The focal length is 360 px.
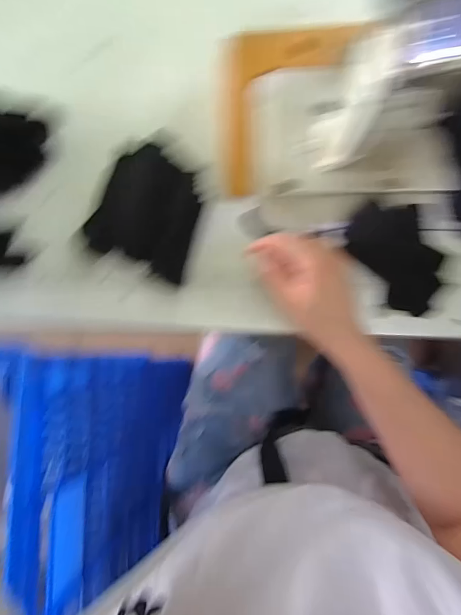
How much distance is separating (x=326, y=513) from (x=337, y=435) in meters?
0.216

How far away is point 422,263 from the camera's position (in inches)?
14.78

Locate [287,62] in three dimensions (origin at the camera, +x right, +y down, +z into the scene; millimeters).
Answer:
(66, -282, 412)

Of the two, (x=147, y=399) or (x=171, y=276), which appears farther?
(x=147, y=399)

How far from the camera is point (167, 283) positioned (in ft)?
1.345

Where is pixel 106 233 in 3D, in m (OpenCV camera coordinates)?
(-0.145, -0.087, 0.417)

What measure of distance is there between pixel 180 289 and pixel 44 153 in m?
0.250

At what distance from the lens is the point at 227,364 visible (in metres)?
0.553

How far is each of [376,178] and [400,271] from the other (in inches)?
3.98

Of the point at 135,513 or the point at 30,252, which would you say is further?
the point at 135,513

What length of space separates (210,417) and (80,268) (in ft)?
0.926

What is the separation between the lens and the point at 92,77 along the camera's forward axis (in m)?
0.460

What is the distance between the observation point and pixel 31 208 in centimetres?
43.7

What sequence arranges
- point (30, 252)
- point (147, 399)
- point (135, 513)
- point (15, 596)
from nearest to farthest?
point (15, 596) < point (30, 252) < point (135, 513) < point (147, 399)

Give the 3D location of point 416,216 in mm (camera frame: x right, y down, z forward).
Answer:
(201, -98, 387)

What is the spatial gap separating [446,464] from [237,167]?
14.78 inches

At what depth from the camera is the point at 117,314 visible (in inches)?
17.07

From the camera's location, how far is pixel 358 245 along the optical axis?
0.389 m

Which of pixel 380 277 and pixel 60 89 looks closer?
pixel 380 277

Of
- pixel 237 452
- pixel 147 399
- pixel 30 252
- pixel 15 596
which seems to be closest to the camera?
pixel 15 596

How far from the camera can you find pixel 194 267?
0.413 m

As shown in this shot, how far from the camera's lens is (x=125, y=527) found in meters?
0.605

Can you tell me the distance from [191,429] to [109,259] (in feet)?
0.945
